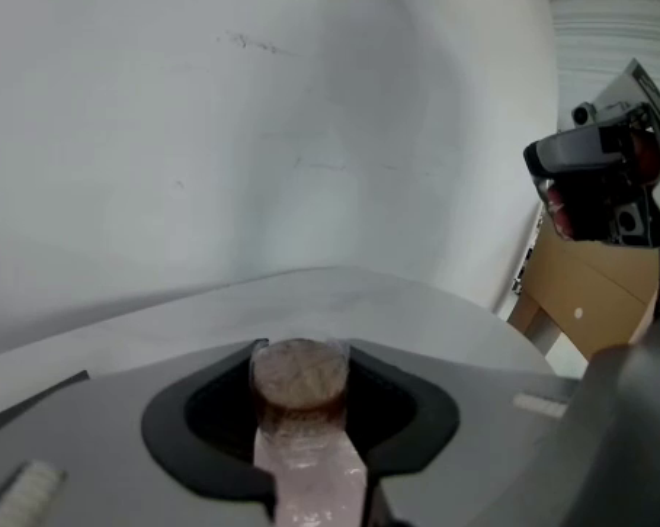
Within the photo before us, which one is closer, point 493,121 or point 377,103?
point 377,103

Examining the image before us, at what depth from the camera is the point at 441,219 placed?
0.53 m

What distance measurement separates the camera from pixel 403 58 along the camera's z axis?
284 mm

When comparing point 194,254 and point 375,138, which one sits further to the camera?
point 375,138

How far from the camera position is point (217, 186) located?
245mm

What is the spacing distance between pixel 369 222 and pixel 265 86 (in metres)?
0.28

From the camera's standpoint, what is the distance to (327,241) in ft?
1.23

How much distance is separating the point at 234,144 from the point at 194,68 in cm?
10.7

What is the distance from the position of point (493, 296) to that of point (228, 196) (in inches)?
58.21

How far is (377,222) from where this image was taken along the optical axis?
414 mm

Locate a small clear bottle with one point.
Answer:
[300,407]

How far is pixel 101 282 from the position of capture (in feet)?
0.69

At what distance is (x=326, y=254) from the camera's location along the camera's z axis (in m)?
0.39

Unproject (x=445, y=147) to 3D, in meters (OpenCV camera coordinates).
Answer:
(0.266, -0.252, 0.427)

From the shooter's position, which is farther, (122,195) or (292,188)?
(292,188)

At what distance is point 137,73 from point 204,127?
106 millimetres

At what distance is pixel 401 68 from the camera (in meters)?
0.29

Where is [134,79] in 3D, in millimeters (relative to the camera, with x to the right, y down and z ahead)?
(-214, -202, 135)
